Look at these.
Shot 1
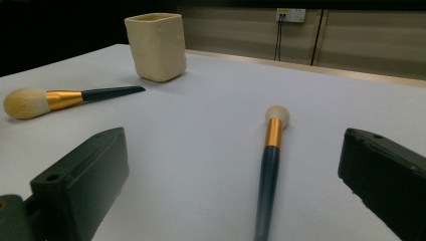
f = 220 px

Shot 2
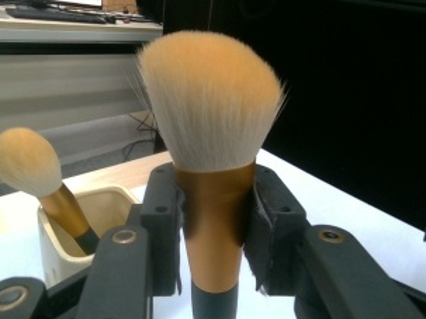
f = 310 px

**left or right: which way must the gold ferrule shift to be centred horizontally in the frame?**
right

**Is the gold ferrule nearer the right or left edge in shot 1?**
left

